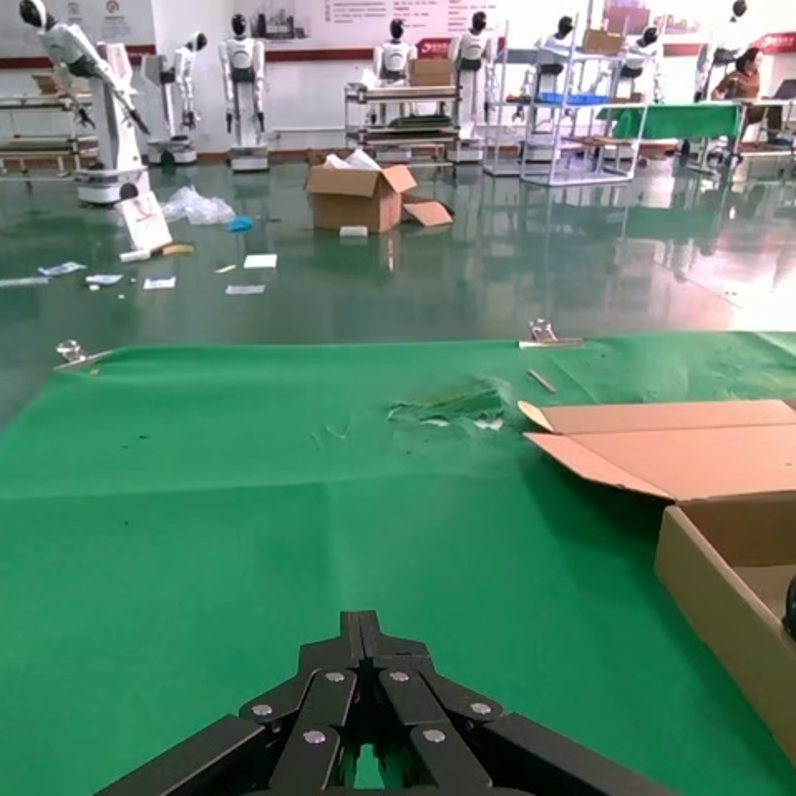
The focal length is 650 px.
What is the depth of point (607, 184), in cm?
492.1
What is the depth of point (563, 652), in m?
0.35
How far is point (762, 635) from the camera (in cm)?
30.6
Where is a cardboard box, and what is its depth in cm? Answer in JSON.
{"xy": [430, 70], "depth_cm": 492.5}
